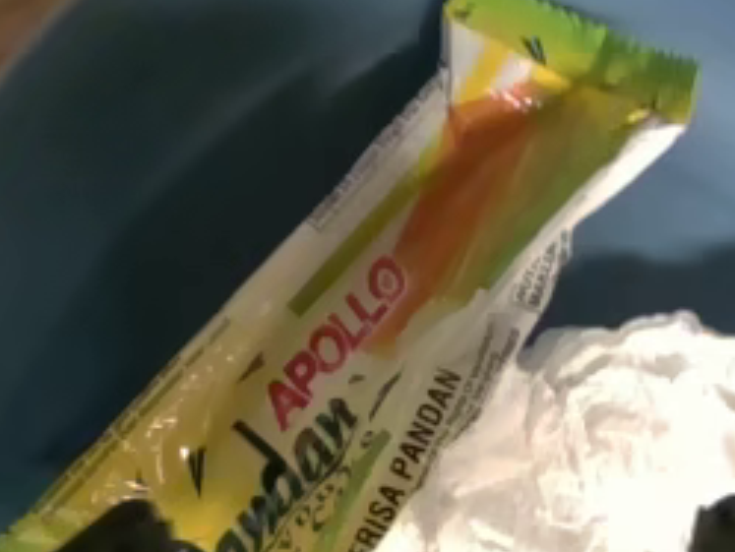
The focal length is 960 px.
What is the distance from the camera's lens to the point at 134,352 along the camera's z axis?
0.569 ft

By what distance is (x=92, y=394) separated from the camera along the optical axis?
0.552ft

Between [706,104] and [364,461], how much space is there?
0.087 m

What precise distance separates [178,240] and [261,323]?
31mm

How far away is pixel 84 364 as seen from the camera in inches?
6.54

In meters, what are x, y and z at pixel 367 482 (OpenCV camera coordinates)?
(0.000, 0.030, 0.142)

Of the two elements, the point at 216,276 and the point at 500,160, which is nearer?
the point at 500,160

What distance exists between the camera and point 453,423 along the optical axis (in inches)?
5.59

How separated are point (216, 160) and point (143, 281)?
25mm

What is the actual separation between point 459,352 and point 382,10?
62 mm

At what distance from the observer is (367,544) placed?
140mm

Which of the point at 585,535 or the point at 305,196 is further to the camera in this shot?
the point at 305,196

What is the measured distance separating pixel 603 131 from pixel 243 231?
2.73 inches

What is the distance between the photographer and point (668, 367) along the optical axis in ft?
0.497

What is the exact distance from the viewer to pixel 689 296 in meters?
0.171

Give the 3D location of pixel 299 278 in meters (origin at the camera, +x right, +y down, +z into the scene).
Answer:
(-0.010, 0.000, 0.151)

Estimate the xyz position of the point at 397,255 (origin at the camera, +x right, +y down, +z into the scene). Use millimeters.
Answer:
(5, -3, 150)

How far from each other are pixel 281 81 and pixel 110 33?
31 millimetres

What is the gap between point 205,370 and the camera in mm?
150

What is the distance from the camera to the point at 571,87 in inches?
6.01

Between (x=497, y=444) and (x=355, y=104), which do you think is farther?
(x=355, y=104)
